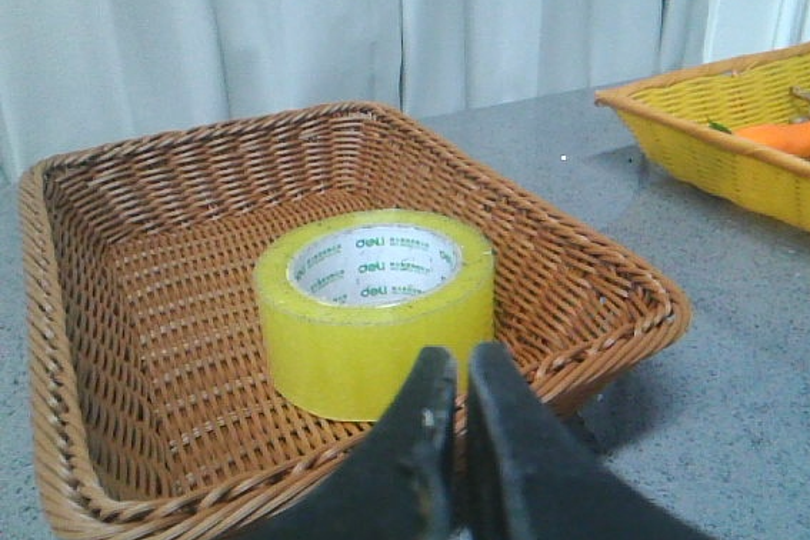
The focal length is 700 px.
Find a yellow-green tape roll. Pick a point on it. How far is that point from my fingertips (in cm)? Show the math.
Where the fingertips would meet: at (455, 428), depth: about 11.6 cm
Yellow-green tape roll: at (360, 289), depth: about 36.4 cm
Ahead = object depth - fingertip depth = 36.4 - 11.6 = 24.8 cm
Right of the fingertips: about -5.0 cm
Down from the fingertips: about -0.2 cm
Distance = sqrt(ahead^2 + right^2 + down^2) = sqrt(24.8^2 + (-5.0)^2 + (-0.2)^2) = 25.3 cm
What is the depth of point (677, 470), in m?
0.294
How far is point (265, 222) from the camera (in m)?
0.470
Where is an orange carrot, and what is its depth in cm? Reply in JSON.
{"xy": [805, 139], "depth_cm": 52.9}
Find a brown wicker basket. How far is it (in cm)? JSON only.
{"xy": [169, 443], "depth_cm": 29.5}
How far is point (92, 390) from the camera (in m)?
0.264
